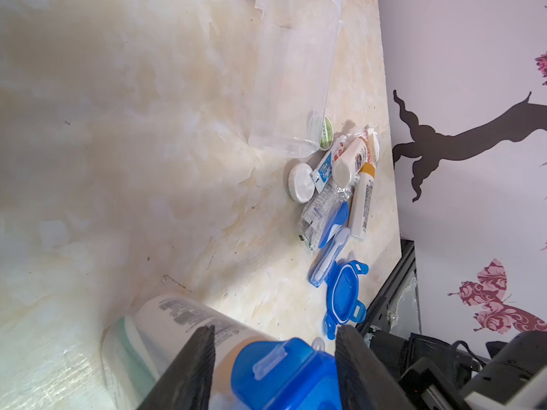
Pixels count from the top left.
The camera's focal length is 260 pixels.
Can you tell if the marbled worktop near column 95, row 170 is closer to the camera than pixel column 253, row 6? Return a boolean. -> true
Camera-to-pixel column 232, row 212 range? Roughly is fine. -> about 26 centimeters
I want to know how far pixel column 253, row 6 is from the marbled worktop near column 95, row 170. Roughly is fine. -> about 22 centimeters
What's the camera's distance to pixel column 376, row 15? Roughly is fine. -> about 51 centimeters
